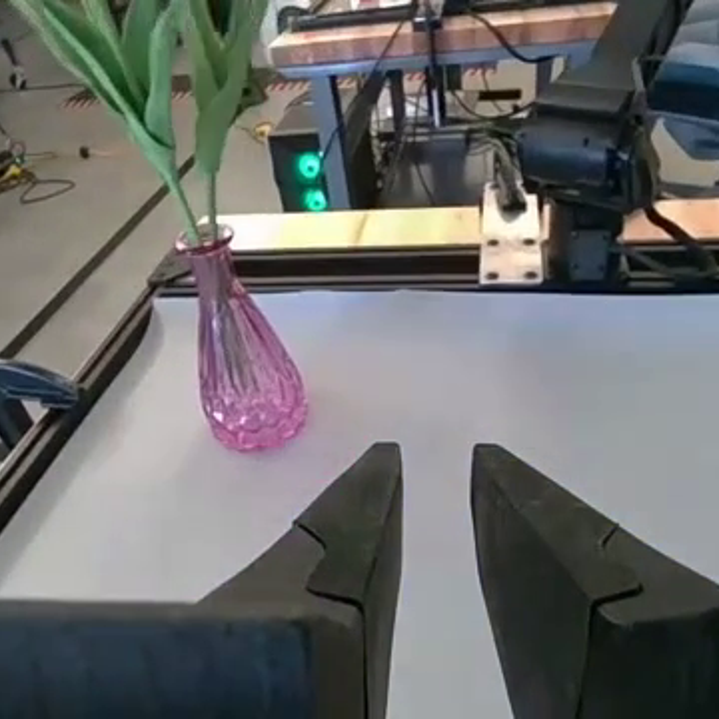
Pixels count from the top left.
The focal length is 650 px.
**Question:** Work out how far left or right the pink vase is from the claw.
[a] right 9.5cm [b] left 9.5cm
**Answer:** [b] left 9.5cm

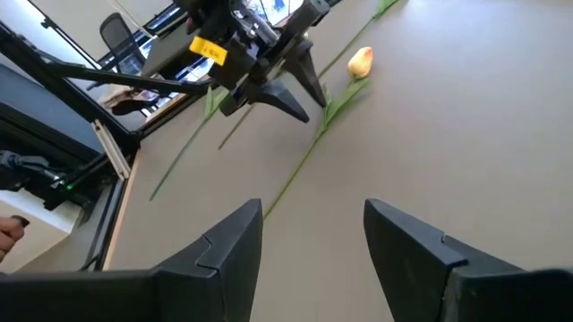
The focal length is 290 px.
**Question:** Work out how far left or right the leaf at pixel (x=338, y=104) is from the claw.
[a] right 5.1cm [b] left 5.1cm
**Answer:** [a] right 5.1cm

